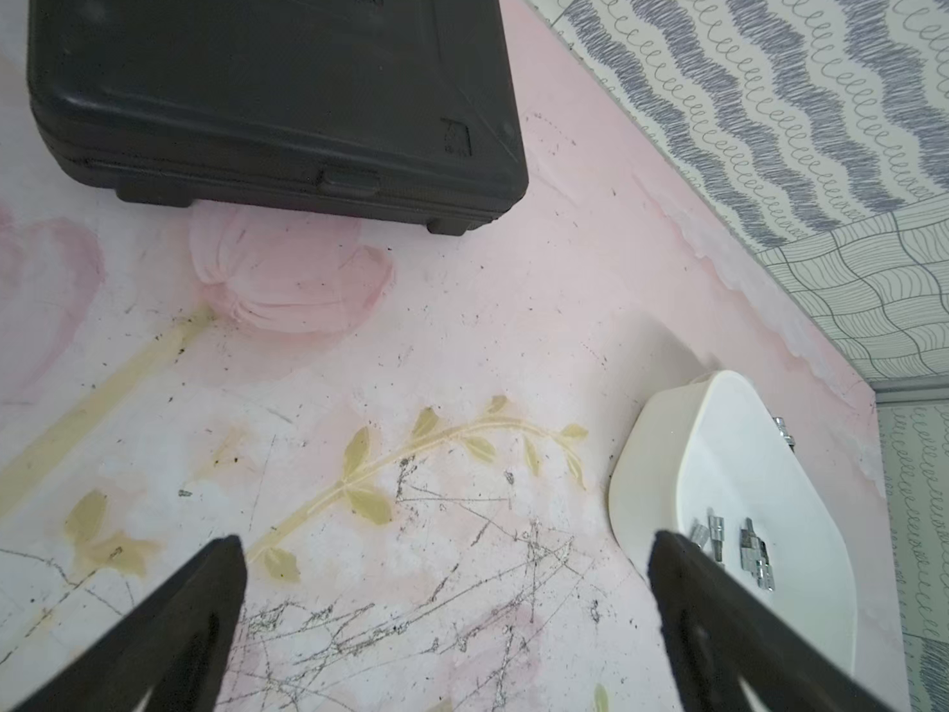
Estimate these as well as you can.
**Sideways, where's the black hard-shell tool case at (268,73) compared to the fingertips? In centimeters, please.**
left 7.6cm

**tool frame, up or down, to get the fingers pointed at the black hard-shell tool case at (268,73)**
up

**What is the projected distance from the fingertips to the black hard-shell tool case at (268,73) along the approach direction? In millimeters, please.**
around 148mm

